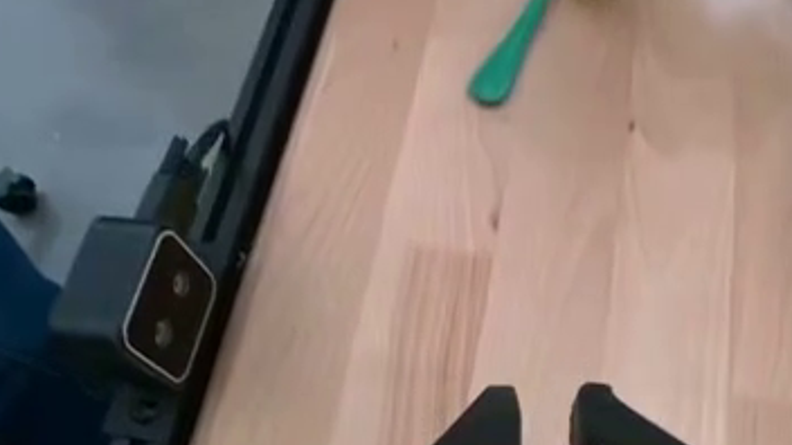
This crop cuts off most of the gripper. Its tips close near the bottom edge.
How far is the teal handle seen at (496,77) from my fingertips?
The teal handle seen at (496,77) is 24.8 cm away.
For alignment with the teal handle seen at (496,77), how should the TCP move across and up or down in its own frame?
The sideways and vertical offset from the gripper's axis to the teal handle seen at (496,77) is 0.3 cm to the left and 3.5 cm up.
